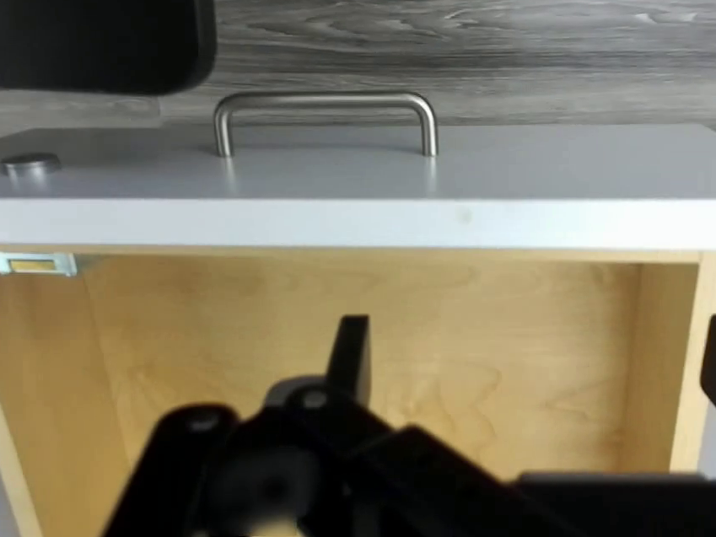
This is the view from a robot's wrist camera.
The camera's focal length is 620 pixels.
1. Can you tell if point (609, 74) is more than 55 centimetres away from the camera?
Yes.
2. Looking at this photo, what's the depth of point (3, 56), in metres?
0.263 metres.
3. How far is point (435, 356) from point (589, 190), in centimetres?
16.2 centimetres.
